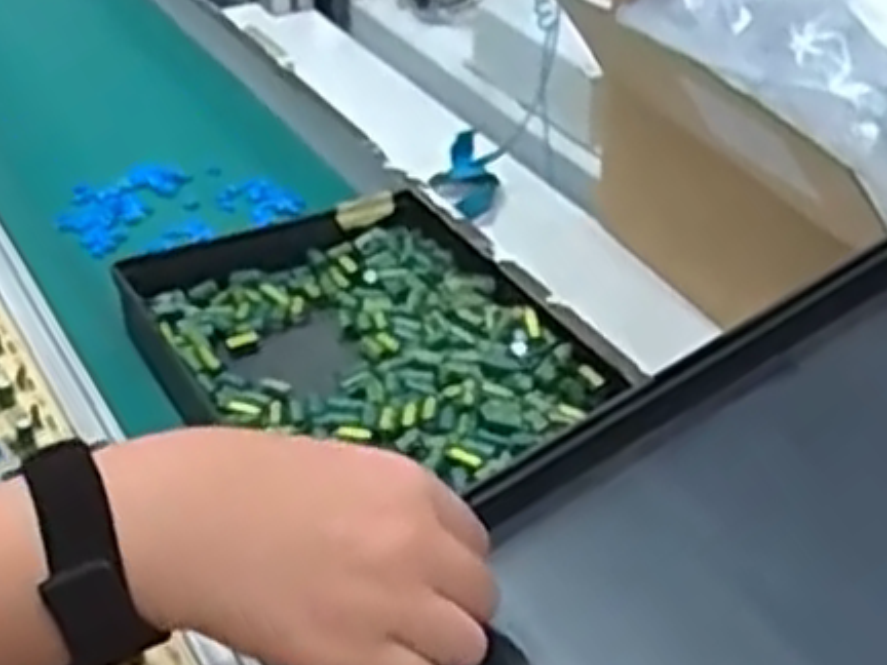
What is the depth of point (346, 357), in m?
0.618
